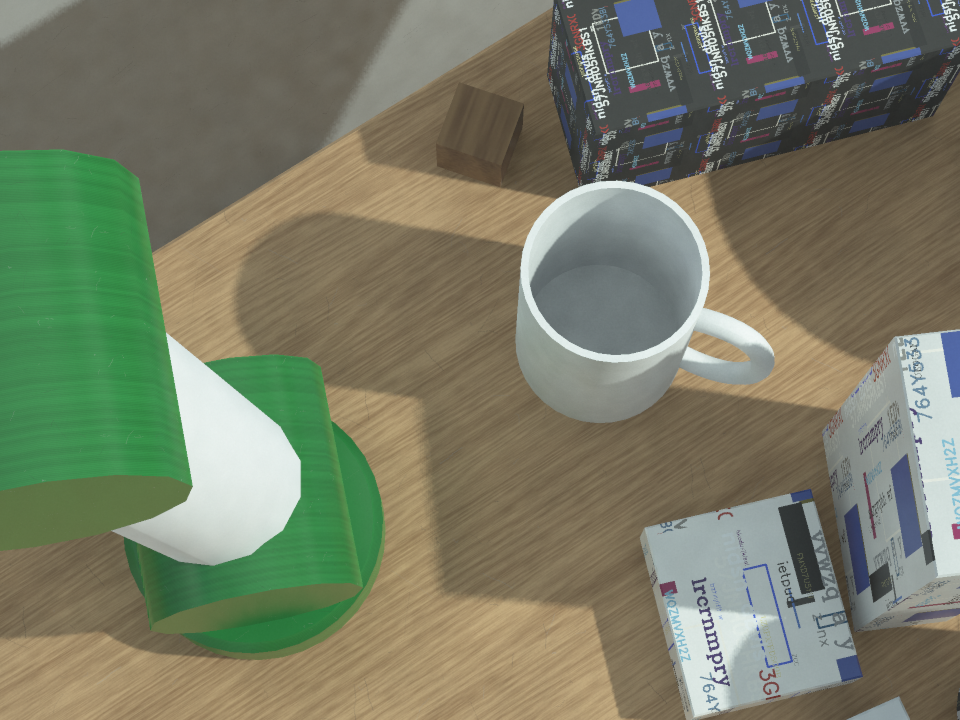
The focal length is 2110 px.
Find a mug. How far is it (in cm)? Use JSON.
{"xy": [620, 302], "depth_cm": 95.4}
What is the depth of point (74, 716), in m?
0.913
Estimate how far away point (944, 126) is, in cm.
97.9
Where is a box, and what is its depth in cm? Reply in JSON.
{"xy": [900, 484], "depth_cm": 79.8}
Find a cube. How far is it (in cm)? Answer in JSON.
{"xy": [479, 134], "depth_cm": 94.5}
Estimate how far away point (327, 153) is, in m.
0.975
